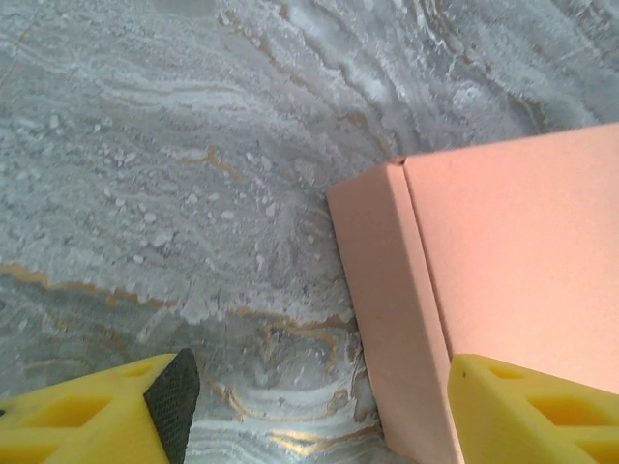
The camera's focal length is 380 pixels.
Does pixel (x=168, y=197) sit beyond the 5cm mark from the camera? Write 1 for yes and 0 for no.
1

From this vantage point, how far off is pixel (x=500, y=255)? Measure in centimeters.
Roughly 11.9cm.

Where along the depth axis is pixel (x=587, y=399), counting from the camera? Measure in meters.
Roughly 0.066m.

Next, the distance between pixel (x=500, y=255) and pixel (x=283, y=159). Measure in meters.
Roughly 0.081m.

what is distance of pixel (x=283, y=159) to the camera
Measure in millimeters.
Roughly 141mm.

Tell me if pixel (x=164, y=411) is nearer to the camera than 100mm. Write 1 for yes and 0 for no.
1

